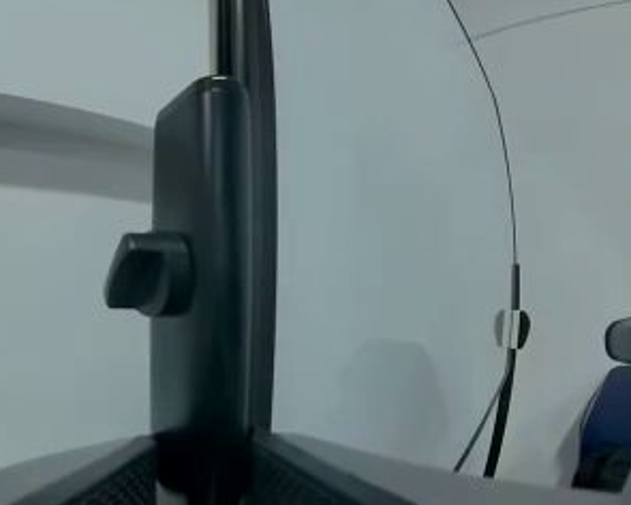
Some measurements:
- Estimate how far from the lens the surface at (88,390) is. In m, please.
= 0.676
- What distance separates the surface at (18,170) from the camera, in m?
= 0.552
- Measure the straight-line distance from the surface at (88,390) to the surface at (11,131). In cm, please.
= 73.0
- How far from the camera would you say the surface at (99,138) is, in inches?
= 29.9
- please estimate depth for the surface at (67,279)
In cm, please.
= 65.6
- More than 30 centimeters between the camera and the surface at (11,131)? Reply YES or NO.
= YES
